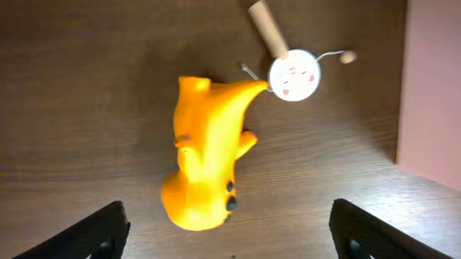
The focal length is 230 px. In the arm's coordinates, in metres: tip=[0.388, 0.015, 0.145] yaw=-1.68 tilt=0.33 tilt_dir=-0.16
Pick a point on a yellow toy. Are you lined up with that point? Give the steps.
Yellow toy: pixel (212, 144)
Going straight down, the gripper lands at: (228, 156)
Gap right in the image ≈ -0.012 m
Gap up in the image ≈ 0.012 m
Image right, in the arm's axes = (cos(yaw), sin(yaw)) = (cos(-1.68), sin(-1.68)) = (-0.109, -0.994)
Image up, in the arm's axes = (-sin(yaw), cos(yaw)) = (0.994, -0.109)
Move = gap right × image right + gap up × image up = -0.012 × (-0.109, -0.994) + 0.012 × (0.994, -0.109) = (0.013, 0.011) m
Goal = tip + move = (0.388, 0.015) + (0.013, 0.011) = (0.401, 0.026) m
Length of the move = √(0.013² + 0.011²) = 0.017 m
Lined up (within 0.02 m)? 0.017 < 0.02, so yes
